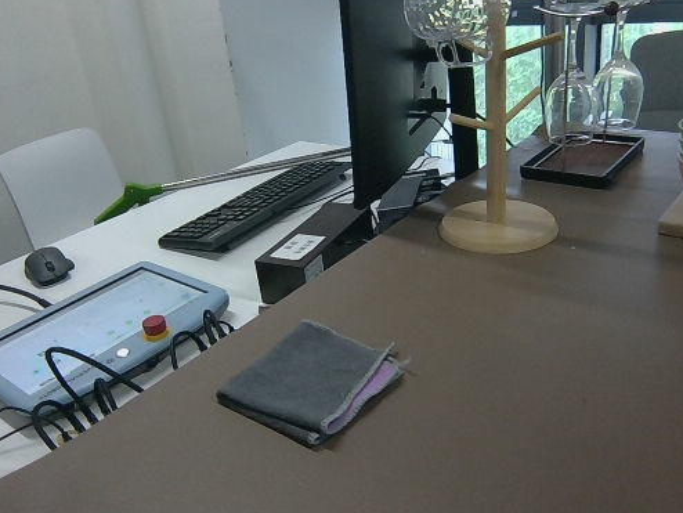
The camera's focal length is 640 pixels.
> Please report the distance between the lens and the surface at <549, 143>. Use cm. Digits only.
111.3
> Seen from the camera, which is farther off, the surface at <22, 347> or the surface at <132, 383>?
surface at <22, 347>
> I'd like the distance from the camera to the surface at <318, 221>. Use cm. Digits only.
102.2
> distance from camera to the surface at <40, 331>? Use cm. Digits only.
89.0
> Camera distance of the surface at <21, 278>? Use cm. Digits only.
114.3
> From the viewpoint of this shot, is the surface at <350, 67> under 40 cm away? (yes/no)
No.
